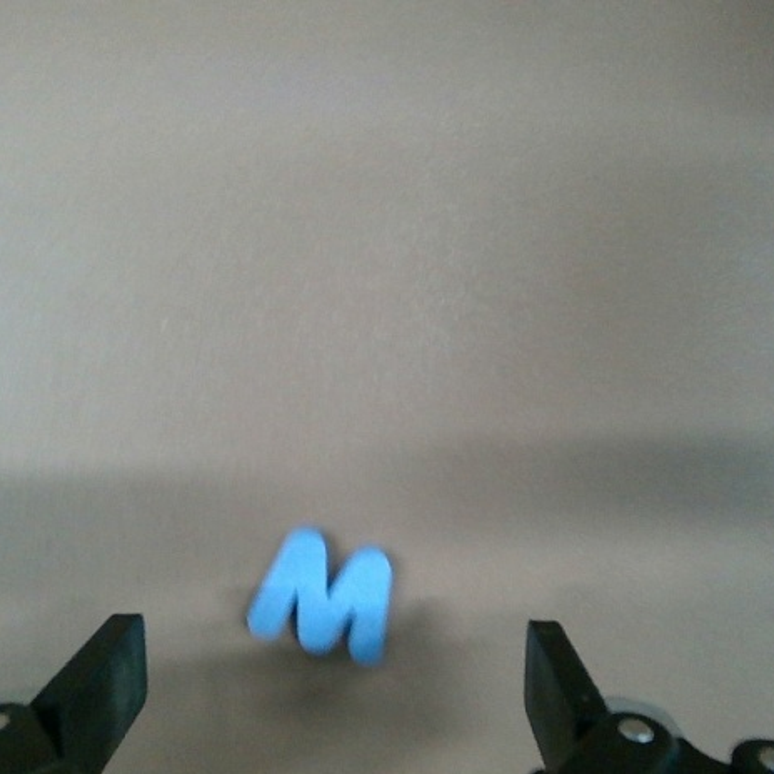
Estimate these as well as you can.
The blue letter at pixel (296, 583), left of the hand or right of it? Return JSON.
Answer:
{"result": "left"}
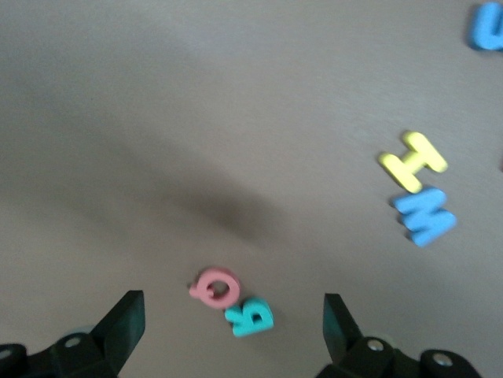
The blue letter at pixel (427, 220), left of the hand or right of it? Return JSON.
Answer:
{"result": "right"}
